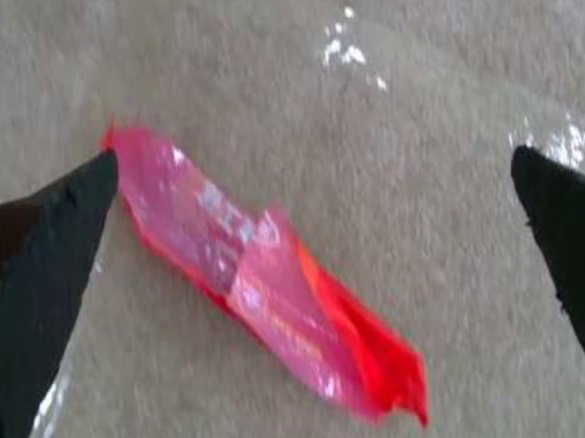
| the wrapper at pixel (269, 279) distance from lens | 28.5 cm |
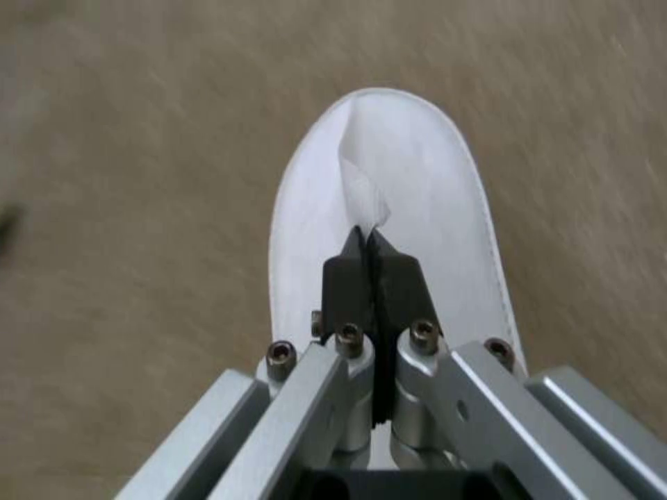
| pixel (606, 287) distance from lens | 19.7 cm |
